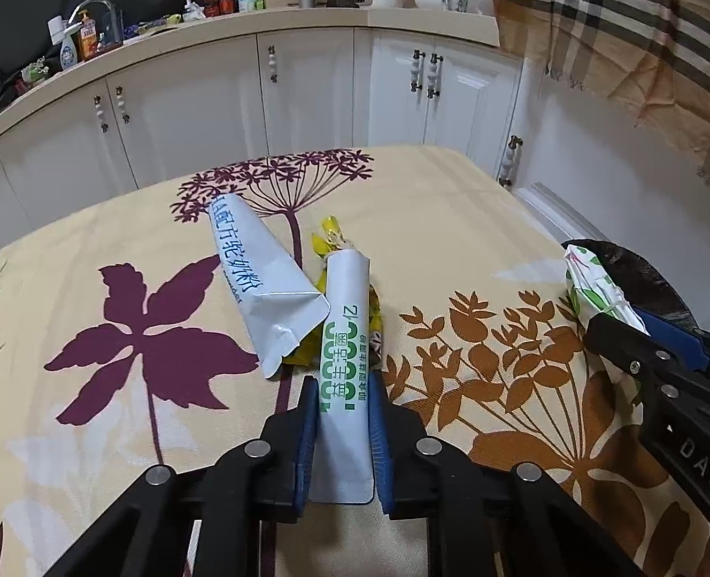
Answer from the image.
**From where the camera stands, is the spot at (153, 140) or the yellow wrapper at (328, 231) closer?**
The yellow wrapper at (328, 231).

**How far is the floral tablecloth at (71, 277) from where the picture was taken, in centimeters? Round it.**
17 centimeters.

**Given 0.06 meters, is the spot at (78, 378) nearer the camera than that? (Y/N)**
N.

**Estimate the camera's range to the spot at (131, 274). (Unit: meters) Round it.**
0.17 meters.

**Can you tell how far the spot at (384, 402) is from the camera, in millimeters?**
101 millimeters.

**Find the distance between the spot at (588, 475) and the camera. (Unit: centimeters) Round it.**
10 centimeters.

